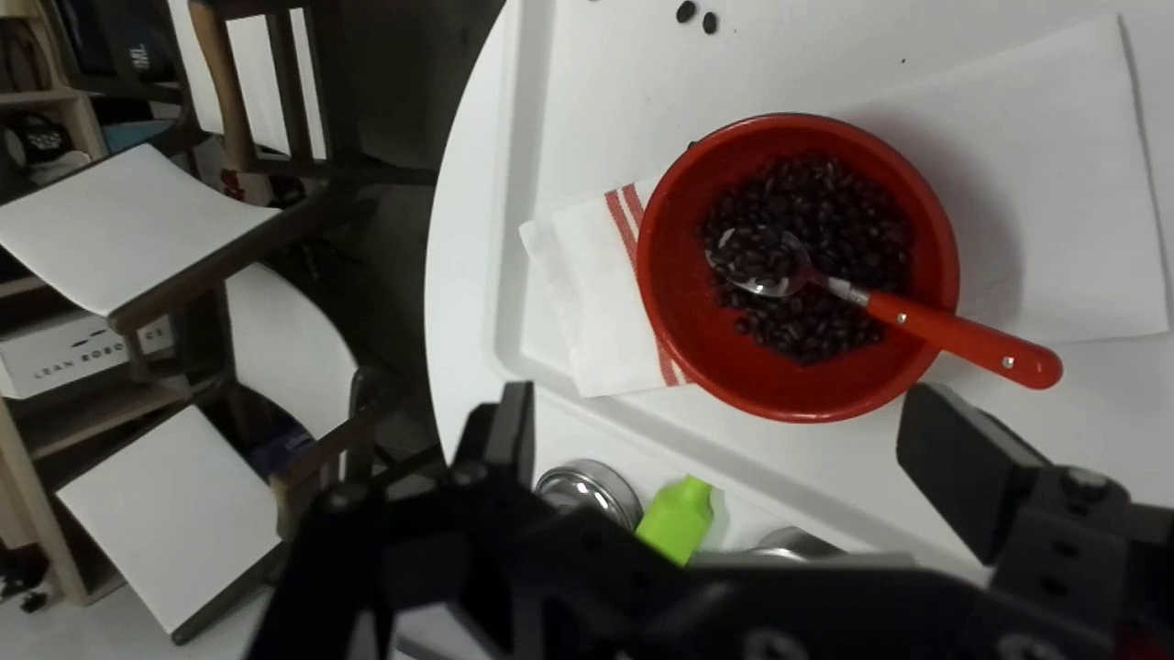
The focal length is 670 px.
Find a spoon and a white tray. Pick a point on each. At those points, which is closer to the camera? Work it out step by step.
Spoon: at (1004, 354), depth ≈ 26.9 cm
White tray: at (625, 83), depth ≈ 41.7 cm
Comparison: 26.9 < 41.7
Answer: spoon
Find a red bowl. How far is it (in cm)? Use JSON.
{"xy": [825, 392], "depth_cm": 36.5}
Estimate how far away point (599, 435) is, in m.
0.516
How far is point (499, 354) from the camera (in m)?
0.524
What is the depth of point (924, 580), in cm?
9.4
